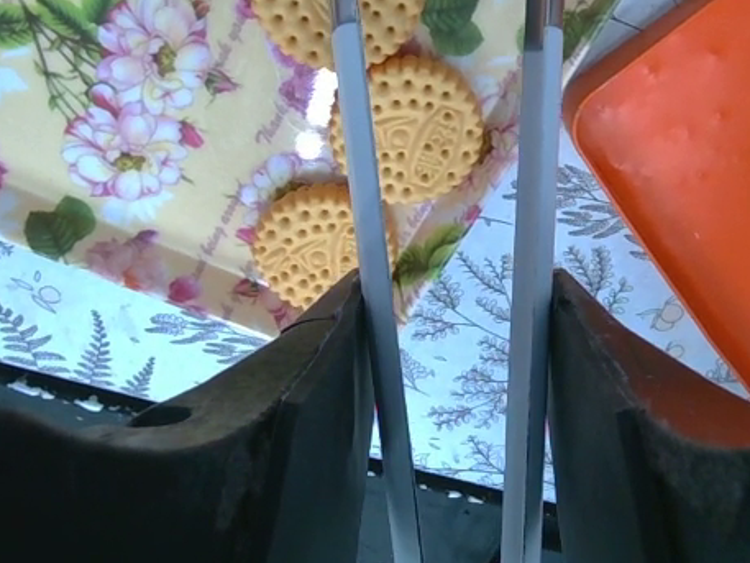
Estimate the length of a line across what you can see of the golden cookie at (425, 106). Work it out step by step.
True span ≈ 4.6 cm
Opposite edges: (420, 56), (436, 196)
Span in the image = √((436 − 420)² + (196 − 56)²) = 141 px
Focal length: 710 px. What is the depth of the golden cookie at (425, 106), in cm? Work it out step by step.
Distance from the camera = focal length × true span ÷ span in the image = 710 × 4.6 ÷ 141 = 23.2 cm
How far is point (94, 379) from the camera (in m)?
0.274
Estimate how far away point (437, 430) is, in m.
0.302
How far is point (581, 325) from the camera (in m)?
0.107
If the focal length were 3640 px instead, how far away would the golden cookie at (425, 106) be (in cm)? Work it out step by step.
Distance from the camera = focal length × true span ÷ span in the image = 3640 × 4.6 ÷ 141 = 118.8 cm
